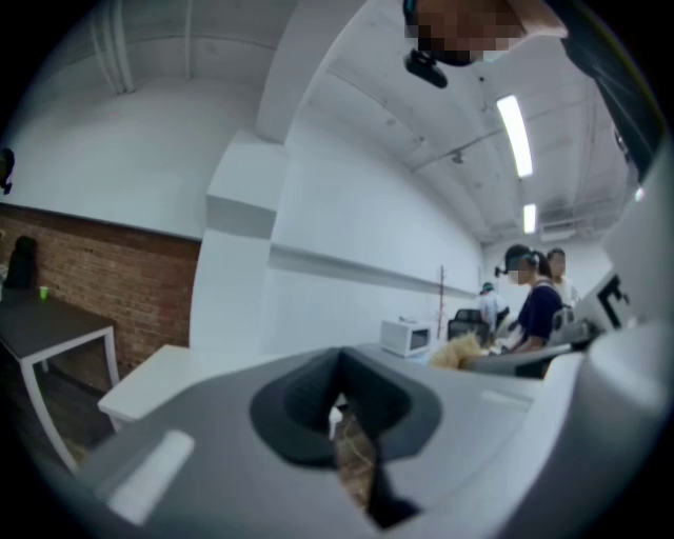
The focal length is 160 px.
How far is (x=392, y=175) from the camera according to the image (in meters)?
1.72

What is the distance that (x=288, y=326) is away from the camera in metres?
1.11

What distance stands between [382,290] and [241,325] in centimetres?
131.1

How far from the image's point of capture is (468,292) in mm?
2707

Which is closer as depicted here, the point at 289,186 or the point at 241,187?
the point at 241,187

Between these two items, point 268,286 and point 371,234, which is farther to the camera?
point 371,234

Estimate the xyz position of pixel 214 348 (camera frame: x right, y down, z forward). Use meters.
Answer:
(-0.705, 0.455, 0.713)

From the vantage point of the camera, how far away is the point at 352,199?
134.7cm

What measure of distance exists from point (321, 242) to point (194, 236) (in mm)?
842

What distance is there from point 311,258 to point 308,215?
33.9cm

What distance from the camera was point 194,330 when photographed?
2.210ft

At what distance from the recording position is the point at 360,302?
1462mm

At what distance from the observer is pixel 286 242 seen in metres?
1.02

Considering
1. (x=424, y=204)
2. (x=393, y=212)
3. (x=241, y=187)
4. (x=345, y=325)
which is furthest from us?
(x=424, y=204)

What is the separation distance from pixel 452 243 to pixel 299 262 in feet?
8.62

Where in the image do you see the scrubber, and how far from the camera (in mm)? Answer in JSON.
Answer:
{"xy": [455, 355], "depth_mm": 117}

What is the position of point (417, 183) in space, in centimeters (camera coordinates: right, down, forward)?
(117.0, -126.6, 203.1)

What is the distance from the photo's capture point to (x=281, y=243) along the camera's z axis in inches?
39.39
